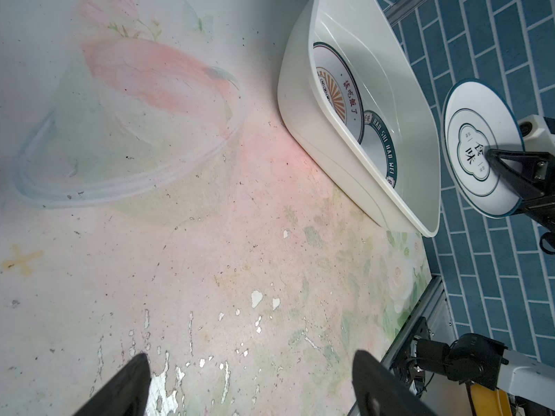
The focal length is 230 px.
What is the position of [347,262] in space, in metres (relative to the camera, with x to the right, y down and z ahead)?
(0.126, 0.097, 0.448)

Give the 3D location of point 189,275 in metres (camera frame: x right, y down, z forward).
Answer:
(-0.096, 0.069, 0.241)

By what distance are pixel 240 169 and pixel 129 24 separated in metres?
0.182

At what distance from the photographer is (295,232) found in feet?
1.192

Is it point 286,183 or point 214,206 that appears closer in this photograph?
point 214,206

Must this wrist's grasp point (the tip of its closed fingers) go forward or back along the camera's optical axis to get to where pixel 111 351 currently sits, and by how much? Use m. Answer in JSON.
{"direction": "forward", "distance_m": 0.091}

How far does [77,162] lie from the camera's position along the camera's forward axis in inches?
7.39

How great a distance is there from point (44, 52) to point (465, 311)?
3.465 feet

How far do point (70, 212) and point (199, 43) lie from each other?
23.9cm

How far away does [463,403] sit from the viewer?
2.505 feet

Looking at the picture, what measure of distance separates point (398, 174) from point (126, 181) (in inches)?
24.00

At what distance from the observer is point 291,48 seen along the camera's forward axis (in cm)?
31.6

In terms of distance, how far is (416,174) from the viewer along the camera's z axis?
60.4 cm

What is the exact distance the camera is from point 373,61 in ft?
1.796

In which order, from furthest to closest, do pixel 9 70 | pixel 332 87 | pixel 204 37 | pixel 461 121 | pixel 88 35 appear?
pixel 332 87
pixel 461 121
pixel 204 37
pixel 88 35
pixel 9 70

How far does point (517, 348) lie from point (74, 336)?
3.374 feet

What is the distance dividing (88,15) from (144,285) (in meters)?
0.248

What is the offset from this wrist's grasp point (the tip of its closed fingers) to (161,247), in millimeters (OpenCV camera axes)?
(-109, -17, 133)

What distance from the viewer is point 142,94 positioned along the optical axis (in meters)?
0.236

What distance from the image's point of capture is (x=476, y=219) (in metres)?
0.707

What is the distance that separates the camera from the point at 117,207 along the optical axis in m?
0.203

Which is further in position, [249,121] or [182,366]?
[249,121]

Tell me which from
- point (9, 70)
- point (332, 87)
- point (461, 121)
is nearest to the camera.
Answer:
point (9, 70)

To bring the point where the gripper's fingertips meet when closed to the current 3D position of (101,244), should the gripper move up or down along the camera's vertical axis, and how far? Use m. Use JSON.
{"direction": "up", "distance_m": 0.026}

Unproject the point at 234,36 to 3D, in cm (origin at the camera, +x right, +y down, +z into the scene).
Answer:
(-6.3, -22.5, 33.6)

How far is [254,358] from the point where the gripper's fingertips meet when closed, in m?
0.226

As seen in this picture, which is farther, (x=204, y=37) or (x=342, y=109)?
(x=342, y=109)
